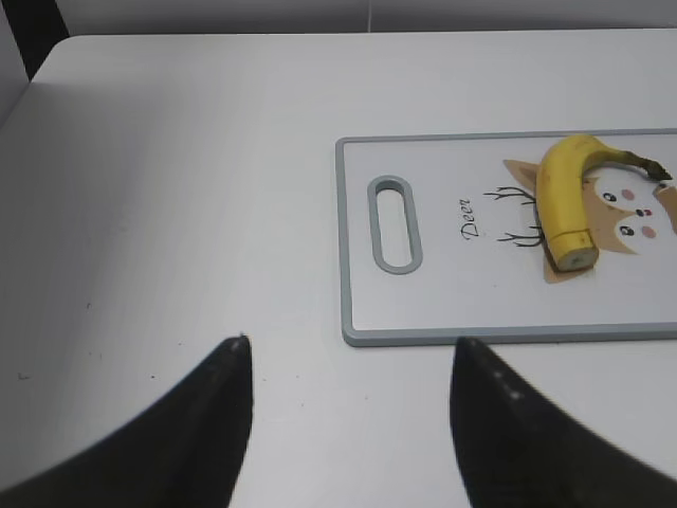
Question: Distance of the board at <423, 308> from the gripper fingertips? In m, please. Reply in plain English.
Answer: Something like 0.286 meters.

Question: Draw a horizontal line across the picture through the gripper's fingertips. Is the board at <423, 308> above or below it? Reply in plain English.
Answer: In the picture, the board at <423, 308> is above the gripper's fingertips.

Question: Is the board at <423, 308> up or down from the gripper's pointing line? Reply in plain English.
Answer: Move the gripper down.

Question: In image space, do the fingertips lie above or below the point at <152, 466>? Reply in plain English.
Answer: The fingertips appear above the point at <152, 466> in the image.

